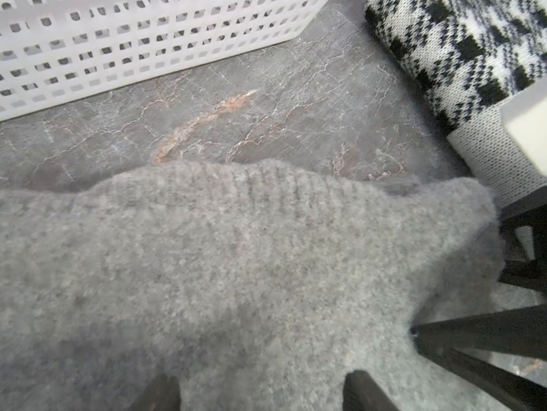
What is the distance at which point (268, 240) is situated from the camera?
0.536 ft

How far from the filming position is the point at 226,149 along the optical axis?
0.693ft

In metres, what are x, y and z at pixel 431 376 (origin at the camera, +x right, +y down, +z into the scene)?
(0.089, 0.091, 0.170)

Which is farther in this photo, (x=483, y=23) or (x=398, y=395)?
(x=483, y=23)

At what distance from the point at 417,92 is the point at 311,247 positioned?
20.5 cm

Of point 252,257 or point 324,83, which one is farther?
point 324,83

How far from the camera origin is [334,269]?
0.165 meters

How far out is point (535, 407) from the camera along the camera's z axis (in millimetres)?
137

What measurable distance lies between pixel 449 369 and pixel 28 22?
0.839ft

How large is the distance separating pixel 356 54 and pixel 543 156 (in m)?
0.186

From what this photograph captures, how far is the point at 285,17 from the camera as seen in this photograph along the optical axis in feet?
0.722

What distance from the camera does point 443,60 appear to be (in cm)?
25.3

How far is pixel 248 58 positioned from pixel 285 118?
5.8cm

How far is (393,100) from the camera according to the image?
0.277 m

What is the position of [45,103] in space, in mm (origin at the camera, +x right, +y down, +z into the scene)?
(-138, -57, 172)

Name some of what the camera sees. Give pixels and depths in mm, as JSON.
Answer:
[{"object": "white perforated basket", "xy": [60, 49], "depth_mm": 143}]

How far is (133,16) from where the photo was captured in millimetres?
148

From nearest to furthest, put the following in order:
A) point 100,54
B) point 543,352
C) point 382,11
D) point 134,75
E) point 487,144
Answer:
point 543,352, point 100,54, point 134,75, point 487,144, point 382,11
